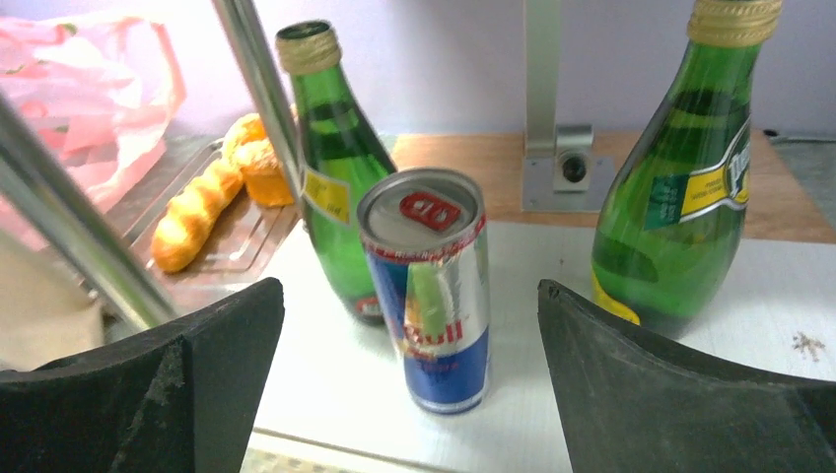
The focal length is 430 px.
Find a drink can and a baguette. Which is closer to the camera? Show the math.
Drink can: pixel (422, 207), depth: about 17.2 cm
Baguette: pixel (195, 207), depth: about 49.4 cm
Comparison: 17.2 < 49.4
Closer: drink can
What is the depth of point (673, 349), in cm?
8.6
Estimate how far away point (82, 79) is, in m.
0.51
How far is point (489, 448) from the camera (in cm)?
22.7
